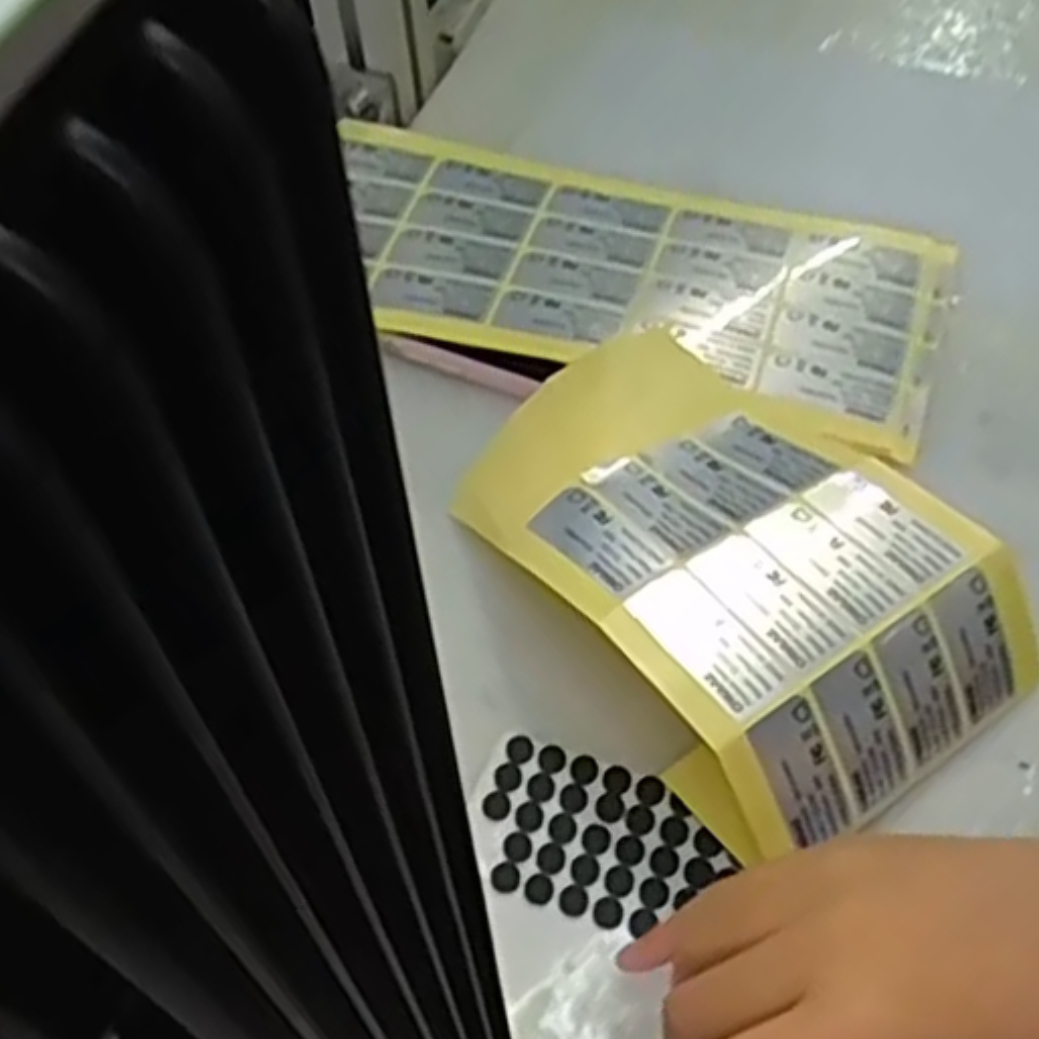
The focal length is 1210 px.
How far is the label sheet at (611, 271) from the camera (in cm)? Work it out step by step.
Edges: (353, 204), (938, 345)
True span ~ 25.7 cm
Apparent span = sqrt((938 - 353)**2 + (345 - 204)**2) = 602 px
Distance = focal length * true span / apparent span = 1210 * 25.7 / 602 = 51.7 cm
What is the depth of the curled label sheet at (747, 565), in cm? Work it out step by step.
Edges: (583, 355), (928, 775)
True span ~ 18.9 cm
Apparent span = sqrt((928 - 583)**2 + (775 - 355)**2) = 544 px
Distance = focal length * true span / apparent span = 1210 * 18.9 / 544 = 42.0 cm
